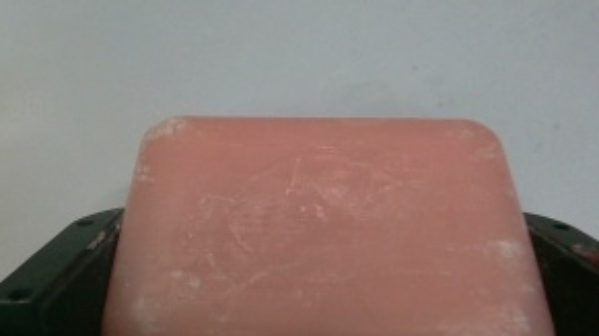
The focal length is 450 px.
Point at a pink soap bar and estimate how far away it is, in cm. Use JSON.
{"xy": [326, 264], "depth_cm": 7.0}
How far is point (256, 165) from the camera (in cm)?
7.9
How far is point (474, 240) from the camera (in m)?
0.072
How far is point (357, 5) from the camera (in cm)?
15.2
